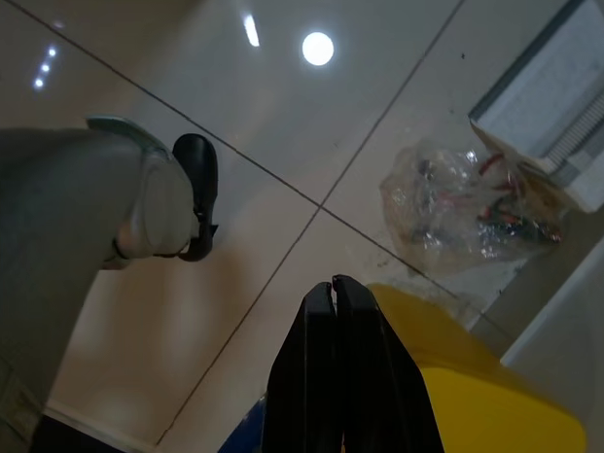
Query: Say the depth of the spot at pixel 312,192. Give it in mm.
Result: 641 mm
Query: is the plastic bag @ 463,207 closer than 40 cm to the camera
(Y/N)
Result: N
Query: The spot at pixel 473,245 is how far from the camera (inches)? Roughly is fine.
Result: 23 in
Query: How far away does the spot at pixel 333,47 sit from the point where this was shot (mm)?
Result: 591 mm
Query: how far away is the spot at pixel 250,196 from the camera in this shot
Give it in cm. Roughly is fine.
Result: 64 cm
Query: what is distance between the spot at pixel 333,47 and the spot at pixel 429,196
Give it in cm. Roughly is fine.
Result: 27 cm
